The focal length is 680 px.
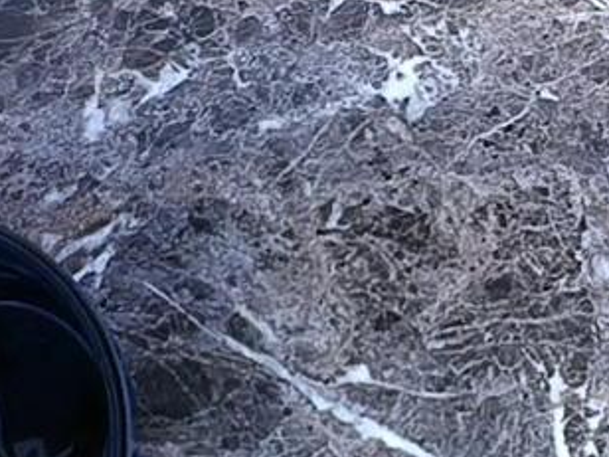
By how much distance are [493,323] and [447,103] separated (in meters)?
0.09

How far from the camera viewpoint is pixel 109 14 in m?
0.24

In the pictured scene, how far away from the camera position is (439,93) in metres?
0.26

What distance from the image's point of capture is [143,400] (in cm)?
21.3

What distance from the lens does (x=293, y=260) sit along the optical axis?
0.23 m

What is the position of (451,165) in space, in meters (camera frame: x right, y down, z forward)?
(0.056, -0.024, 0.254)

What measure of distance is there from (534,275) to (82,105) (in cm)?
18.0

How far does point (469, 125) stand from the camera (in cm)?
25.9

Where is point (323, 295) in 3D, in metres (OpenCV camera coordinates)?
(0.006, 0.023, 0.232)

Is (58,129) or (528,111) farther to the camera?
(528,111)

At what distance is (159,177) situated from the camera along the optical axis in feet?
0.76

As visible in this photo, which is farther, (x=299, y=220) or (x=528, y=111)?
(x=528, y=111)

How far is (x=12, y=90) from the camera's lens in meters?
0.23

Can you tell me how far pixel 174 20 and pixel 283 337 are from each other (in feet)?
0.41

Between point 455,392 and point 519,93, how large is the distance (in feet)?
0.41

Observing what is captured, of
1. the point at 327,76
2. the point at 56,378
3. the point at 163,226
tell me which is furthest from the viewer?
the point at 327,76

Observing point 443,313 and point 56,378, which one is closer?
point 56,378

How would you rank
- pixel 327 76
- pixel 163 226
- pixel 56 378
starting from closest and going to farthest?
pixel 56 378, pixel 163 226, pixel 327 76

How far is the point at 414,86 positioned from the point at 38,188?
14.5cm

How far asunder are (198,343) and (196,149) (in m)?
0.07

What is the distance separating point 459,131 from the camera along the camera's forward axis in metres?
0.26

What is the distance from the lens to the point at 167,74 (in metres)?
0.24

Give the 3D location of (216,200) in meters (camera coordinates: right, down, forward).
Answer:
(-0.030, -0.010, 0.233)
